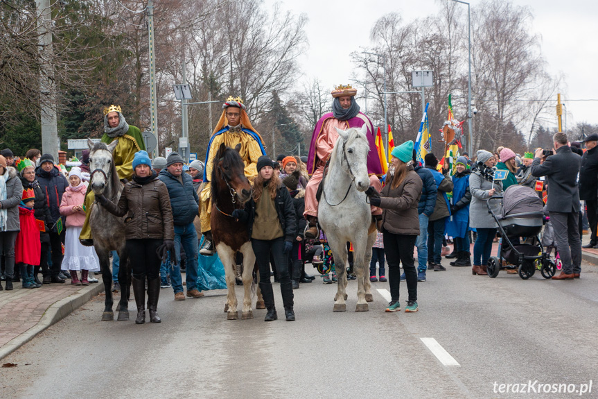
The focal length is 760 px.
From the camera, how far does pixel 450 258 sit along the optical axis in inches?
669

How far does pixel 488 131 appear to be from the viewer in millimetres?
57781

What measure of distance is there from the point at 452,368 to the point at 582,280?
6853 millimetres

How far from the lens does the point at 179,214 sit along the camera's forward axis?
11.7 meters

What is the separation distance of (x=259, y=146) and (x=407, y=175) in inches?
89.5

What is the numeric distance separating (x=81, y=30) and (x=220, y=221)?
13.6 metres

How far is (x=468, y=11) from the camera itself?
146 ft

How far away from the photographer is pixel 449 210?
15016 millimetres

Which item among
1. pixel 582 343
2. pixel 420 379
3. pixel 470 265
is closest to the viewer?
pixel 420 379

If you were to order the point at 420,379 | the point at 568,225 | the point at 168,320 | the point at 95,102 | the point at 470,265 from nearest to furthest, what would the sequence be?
the point at 420,379 < the point at 168,320 < the point at 568,225 < the point at 470,265 < the point at 95,102

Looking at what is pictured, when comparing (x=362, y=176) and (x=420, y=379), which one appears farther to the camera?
(x=362, y=176)

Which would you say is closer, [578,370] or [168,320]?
[578,370]

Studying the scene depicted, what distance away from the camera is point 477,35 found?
186 feet

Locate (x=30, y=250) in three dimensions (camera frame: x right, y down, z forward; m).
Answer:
(-4.48, 0.85, 12.60)

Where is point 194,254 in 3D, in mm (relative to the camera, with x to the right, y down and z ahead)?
(-1651, 864, 11945)

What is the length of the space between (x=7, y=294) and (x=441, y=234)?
8.00 meters

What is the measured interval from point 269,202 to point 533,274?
638cm

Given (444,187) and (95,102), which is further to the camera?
(95,102)

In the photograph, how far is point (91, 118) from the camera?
128 feet

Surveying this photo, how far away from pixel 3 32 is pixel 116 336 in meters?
4.57

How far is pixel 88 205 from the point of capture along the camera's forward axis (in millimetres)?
10359

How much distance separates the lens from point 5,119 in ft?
41.1

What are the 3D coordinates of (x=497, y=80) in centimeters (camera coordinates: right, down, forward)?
(1486, -885, 5656)
